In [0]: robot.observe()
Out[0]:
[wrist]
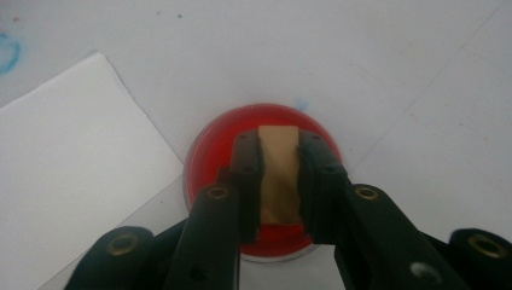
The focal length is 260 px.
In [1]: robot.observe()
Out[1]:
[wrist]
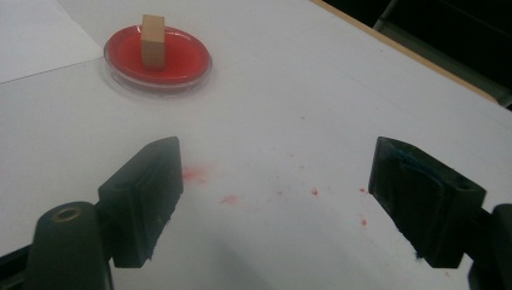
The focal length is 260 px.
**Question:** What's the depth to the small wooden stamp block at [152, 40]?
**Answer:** about 17.1 centimeters

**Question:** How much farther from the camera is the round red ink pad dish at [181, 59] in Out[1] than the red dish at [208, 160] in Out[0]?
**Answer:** 7.5 centimeters

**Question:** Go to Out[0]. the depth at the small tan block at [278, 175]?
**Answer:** about 9.7 centimeters

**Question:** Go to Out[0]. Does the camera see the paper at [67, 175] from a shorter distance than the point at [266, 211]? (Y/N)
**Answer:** N

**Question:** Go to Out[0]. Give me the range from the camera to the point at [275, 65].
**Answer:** about 17.0 centimeters

